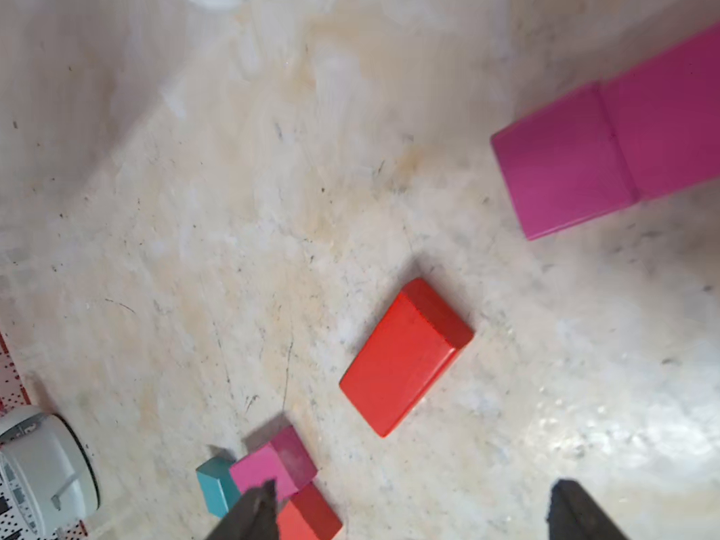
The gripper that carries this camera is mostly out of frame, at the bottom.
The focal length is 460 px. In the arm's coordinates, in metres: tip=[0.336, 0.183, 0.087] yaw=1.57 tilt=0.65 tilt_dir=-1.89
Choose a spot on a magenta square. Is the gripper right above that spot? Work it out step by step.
Magenta square: at (558, 152)
Spot straight below the gripper: (540, 371)
Gap right in the picture ≈ 0.006 m
Gap up in the picture ≈ 0.069 m
Picture right, in the arm's axes = (cos(yaw), sin(yaw)) = (cos(1.57), sin(1.57)) = (0.001, 1.000)
Picture up, in the arm's axes = (-sin(yaw), cos(yaw)) = (-1.000, 0.001)
Move = gap right × picture right + gap up × picture up = 0.006 × (0.001, 1.000) + 0.069 × (-1.000, 0.001) = (-0.069, 0.006) m
New position = tip + move = (0.336, 0.183) + (-0.069, 0.006) = (0.267, 0.189) m
Length of the move = √((-0.069)² + 0.006²) = 0.069 m
Lined up (within 0.02 m)? 0.069 ≥ 0.02, so no
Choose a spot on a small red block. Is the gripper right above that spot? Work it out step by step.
Small red block: at (309, 524)
Spot straight below the gripper: (540, 371)
Gap right in the picture ≈ -0.110 m
Gap up in the picture ≈ -0.115 m
Picture right, in the arm's axes = (cos(yaw), sin(yaw)) = (cos(1.57), sin(1.57)) = (0.001, 1.000)
Picture up, in the arm's axes = (-sin(yaw), cos(yaw)) = (-1.000, 0.001)
Move = gap right × picture right + gap up × picture up = -0.110 × (0.001, 1.000) + (-0.115) × (-1.000, 0.001) = (0.115, -0.110) m
New position = tip + move = (0.336, 0.183) + (0.115, -0.110) = (0.451, 0.073) m
Length of the move = √(0.115² + (-0.110)²) = 0.159 m
Lined up (within 0.02 m)? 0.159 ≥ 0.02, so no
